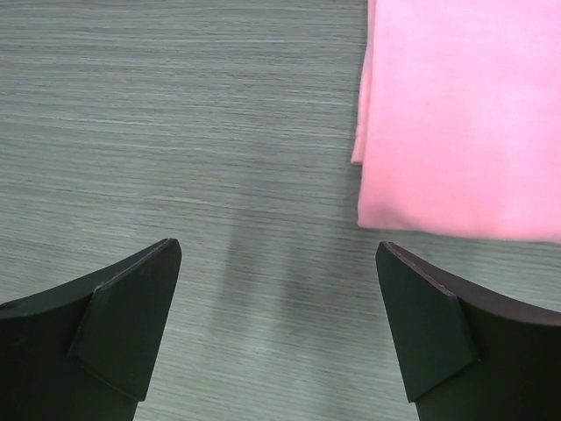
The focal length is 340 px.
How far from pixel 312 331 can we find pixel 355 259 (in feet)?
0.162

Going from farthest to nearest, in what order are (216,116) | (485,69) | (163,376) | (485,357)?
(216,116)
(163,376)
(485,69)
(485,357)

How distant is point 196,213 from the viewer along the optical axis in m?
0.227

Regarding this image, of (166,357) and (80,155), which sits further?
(80,155)

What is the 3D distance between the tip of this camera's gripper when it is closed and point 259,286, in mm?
70

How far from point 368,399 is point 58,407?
0.536 ft

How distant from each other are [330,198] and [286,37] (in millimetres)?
119

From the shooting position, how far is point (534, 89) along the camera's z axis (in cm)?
18.7

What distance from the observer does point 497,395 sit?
70 millimetres

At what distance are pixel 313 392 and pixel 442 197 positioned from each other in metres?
0.131

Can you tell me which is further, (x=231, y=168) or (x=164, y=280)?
(x=231, y=168)

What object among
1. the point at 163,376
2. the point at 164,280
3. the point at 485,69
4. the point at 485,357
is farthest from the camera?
the point at 163,376

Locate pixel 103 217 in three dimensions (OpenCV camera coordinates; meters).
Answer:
(-0.124, 0.005, 0.238)

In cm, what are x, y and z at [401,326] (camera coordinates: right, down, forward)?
(4.2, 4.1, 12.1)

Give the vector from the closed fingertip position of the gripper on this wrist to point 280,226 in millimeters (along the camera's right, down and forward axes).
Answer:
(2, -8, 67)

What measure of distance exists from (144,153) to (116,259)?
0.246ft

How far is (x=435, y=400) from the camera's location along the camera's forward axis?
94mm

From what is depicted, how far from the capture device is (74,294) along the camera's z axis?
86 millimetres

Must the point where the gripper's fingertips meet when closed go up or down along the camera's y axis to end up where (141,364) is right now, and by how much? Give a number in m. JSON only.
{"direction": "down", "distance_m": 0.034}

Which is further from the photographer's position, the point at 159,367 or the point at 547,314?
the point at 159,367

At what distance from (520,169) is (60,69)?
0.324 m

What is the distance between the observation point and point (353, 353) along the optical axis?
0.196 m

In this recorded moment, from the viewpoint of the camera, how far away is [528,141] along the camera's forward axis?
0.182 meters

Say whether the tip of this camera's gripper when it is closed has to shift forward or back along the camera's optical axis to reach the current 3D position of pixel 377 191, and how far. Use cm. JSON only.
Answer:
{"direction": "forward", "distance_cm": 3.6}

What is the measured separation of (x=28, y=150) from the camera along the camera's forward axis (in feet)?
0.848

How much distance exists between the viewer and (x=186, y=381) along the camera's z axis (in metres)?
0.209

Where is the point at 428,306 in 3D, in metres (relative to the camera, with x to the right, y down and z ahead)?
(0.043, 0.028, 0.099)
